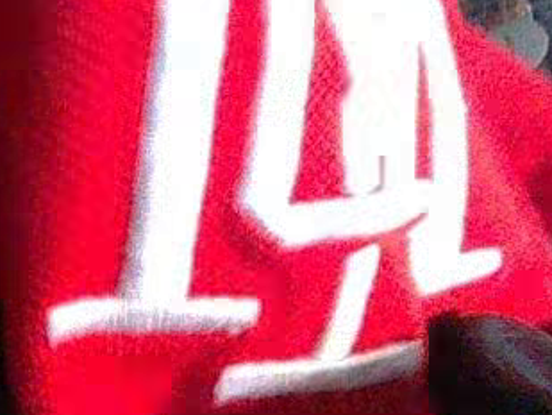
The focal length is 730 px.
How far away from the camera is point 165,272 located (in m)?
0.083

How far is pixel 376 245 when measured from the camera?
0.101m

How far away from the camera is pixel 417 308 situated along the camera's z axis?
99 mm

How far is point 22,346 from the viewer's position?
72 millimetres

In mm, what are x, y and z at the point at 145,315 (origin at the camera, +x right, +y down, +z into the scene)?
(-14, 12, 78)

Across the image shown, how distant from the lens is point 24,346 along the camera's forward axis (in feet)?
0.237

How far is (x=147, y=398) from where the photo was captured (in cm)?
8.3

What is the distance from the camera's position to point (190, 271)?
8.6 centimetres

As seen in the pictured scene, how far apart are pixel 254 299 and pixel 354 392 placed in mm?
21

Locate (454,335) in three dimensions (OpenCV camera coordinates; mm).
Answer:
(23, 17, 97)

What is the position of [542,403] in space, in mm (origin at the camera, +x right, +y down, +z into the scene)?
(27, 21, 78)

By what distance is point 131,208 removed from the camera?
81 millimetres

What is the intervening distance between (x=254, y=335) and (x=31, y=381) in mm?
28

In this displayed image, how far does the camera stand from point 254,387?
9.0 cm
